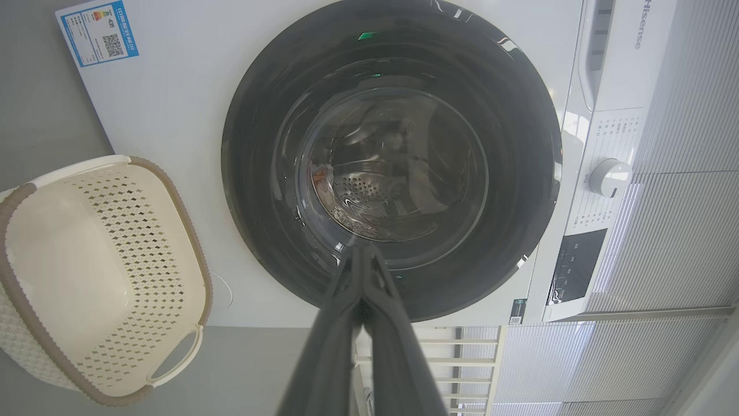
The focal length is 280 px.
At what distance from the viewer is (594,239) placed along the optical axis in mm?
434

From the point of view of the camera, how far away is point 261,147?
14.89 inches

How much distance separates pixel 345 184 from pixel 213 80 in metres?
0.236

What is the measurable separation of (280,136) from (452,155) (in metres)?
0.245

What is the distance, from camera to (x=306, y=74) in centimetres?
34.2

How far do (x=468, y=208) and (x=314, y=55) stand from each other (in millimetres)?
299

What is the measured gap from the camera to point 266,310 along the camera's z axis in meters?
0.548

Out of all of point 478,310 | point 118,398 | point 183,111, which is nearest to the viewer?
point 118,398

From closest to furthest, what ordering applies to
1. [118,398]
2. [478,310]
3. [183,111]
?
[118,398] → [183,111] → [478,310]

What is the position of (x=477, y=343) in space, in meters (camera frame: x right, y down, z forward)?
(0.519, 0.690, 1.334)

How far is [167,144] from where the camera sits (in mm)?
419

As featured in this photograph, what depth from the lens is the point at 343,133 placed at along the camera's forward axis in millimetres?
422

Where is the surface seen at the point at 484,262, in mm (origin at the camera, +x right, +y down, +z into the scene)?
(175, 96, 425)

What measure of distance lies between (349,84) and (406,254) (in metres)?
0.281

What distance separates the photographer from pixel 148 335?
40.9 cm

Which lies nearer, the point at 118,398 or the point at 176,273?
the point at 118,398

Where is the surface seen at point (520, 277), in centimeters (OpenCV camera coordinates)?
(25.4, 13.0, 46.8)

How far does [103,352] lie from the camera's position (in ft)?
1.220

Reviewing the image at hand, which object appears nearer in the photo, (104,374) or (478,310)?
(104,374)

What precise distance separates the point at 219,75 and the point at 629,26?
0.515 m

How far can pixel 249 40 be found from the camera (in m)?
0.350

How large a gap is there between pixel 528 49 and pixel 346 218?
349 mm

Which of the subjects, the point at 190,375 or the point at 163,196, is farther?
the point at 190,375
